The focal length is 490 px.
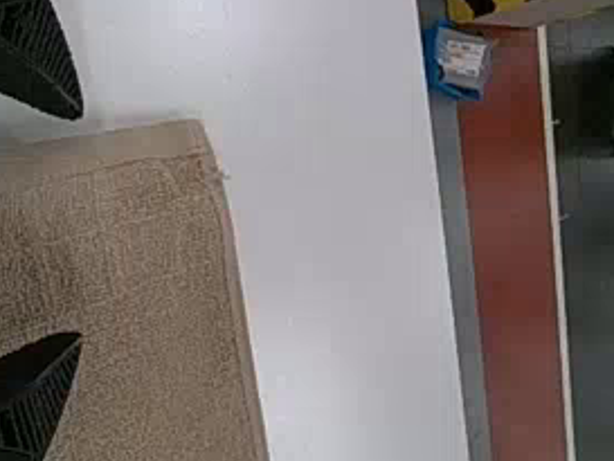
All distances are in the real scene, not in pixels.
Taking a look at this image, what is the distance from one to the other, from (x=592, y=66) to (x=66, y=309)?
363.8 centimetres

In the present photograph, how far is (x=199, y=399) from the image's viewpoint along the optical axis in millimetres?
250

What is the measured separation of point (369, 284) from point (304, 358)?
7.1 cm

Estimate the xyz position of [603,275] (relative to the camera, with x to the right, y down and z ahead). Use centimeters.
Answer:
(194.7, 29.6, 335.9)

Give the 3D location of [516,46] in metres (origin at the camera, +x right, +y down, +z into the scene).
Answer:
(0.987, -0.876, 2.374)

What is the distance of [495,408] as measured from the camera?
2.30m

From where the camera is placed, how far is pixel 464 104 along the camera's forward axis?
205.4cm

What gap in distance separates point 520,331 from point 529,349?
0.490 feet

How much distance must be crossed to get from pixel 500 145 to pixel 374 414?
217.1 centimetres

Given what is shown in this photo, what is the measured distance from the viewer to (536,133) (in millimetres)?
2560

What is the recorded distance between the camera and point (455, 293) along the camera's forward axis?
6.645 feet

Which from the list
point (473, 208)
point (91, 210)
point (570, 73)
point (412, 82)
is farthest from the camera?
point (570, 73)

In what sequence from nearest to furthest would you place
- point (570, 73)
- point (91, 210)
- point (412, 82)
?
point (91, 210) < point (412, 82) < point (570, 73)

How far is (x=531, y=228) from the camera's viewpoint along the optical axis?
8.329ft

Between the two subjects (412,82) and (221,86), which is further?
(412,82)

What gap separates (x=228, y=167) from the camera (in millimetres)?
260

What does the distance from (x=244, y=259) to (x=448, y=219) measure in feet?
5.95

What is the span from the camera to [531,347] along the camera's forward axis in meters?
2.58

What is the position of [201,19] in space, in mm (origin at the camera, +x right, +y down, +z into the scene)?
(-54, -109, 245)

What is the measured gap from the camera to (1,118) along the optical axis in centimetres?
18.8

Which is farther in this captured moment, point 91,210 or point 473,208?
point 473,208

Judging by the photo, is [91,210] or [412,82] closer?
[91,210]

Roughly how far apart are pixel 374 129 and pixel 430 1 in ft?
5.70
